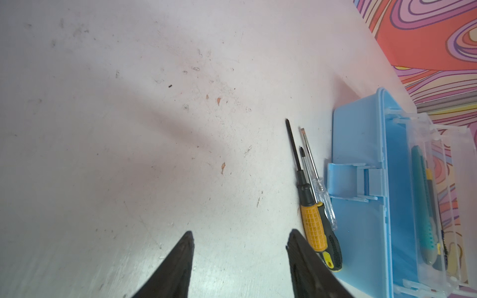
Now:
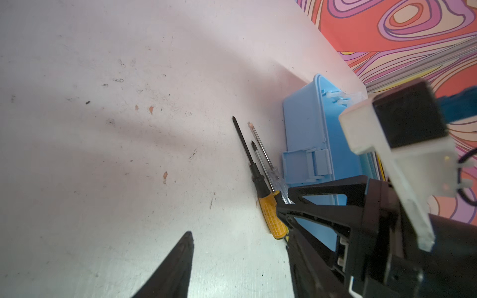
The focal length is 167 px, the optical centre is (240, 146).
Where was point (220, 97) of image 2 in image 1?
[277, 98]
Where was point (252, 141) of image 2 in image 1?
[300, 147]
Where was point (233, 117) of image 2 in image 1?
[287, 119]
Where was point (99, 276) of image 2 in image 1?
[162, 248]
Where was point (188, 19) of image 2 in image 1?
[258, 17]
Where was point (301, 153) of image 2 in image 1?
[351, 168]
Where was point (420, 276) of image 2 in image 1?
out of view
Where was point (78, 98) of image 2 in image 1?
[163, 81]
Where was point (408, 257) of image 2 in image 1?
moved
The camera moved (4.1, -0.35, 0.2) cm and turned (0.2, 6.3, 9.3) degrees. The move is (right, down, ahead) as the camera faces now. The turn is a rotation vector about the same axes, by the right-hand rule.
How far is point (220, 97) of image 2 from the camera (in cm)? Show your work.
Same point in image 1: (277, 98)
Lens distortion: small
Corrected for the turn = (277, 98) rotated by (-0.2, -6.3, -9.3) degrees = (250, 96)
Shift in x = 250 - 220 = 30 px
Pixels from centre = 250 - 240 = 10 px
Depth = (focal length * move right - pixels from centre * move ahead) / shift = (167 * 4.1 - 10 * 0.2) / 30 = (684.7 - 2) / 30 = 682.7 / 30 = 22.8 cm
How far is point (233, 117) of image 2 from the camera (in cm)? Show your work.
Same point in image 1: (287, 119)
Lens distortion: small
Corrected for the turn = (287, 119) rotated by (-0.2, -6.3, -9.3) degrees = (263, 115)
Shift in x = 263 - 233 = 30 px
Pixels from centre = 263 - 240 = 23 px
Depth = (focal length * move right - pixels from centre * move ahead) / shift = (167 * 4.1 - 23 * 0.2) / 30 = (684.7 - 4.6) / 30 = 680.1 / 30 = 22.7 cm
